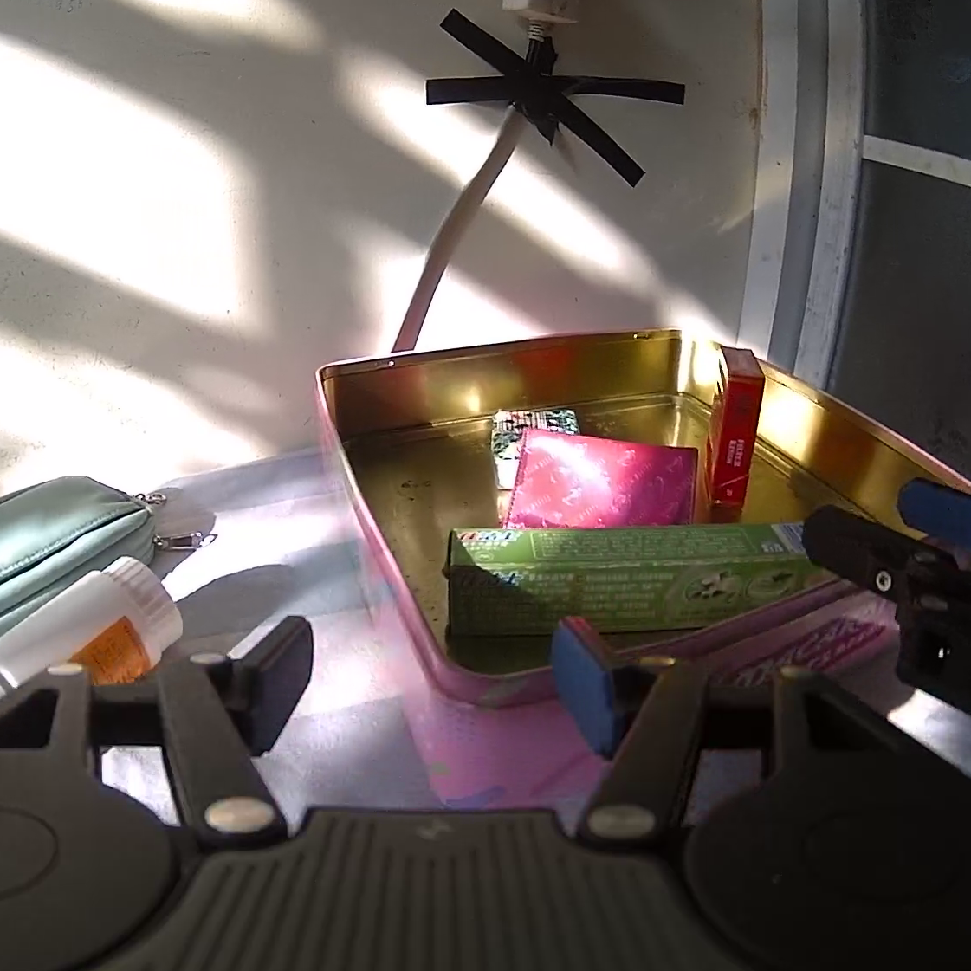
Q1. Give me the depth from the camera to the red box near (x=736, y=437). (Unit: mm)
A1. 355 mm

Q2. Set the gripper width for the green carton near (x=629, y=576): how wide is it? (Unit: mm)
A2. 47 mm

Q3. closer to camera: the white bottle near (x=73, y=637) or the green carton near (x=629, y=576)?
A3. the white bottle

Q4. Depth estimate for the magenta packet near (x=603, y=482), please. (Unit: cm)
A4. 33.2 cm

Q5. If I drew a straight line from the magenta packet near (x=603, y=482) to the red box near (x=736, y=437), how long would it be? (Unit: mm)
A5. 98 mm

